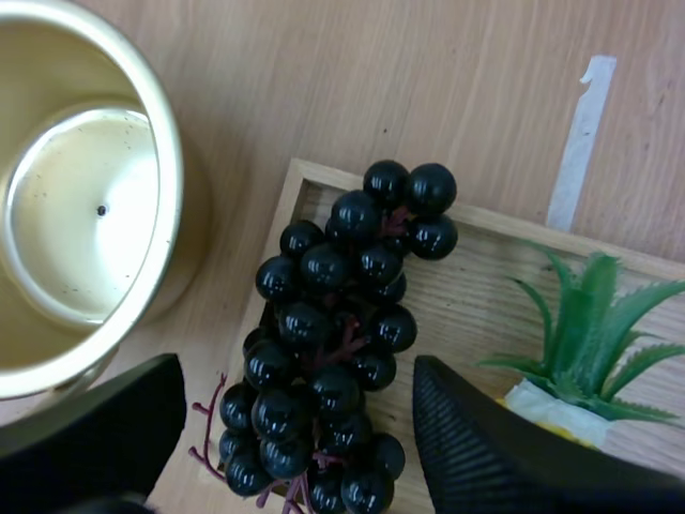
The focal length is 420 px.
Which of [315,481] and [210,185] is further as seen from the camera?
[210,185]

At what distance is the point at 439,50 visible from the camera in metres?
0.211

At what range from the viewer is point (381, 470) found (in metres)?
0.164

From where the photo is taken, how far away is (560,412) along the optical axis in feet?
0.470

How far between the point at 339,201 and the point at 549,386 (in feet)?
0.345

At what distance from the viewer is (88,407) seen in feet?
0.257

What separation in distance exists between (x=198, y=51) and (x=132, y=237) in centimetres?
11.0

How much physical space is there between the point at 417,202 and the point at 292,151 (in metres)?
0.088

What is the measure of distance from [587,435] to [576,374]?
2.1 centimetres

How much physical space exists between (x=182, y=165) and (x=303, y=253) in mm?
59

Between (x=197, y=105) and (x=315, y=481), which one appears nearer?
(x=315, y=481)

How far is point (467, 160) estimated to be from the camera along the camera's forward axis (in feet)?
0.679

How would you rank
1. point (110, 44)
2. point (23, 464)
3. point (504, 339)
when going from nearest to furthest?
point (23, 464) < point (110, 44) < point (504, 339)

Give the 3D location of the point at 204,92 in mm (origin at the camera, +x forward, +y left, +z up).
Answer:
(229, 79, 94)

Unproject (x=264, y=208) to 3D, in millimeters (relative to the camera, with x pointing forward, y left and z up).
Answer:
(222, 44, 28)

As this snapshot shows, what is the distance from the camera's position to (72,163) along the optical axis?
0.770 feet

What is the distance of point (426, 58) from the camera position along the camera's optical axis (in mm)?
212

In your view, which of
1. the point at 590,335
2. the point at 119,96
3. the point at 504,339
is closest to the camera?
the point at 590,335

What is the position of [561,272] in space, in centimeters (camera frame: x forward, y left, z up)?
(15.3, -8.0, -0.4)

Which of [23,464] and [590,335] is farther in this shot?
[590,335]

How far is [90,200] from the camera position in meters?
0.234

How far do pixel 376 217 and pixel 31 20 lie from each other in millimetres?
164

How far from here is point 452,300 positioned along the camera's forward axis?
19.8 centimetres
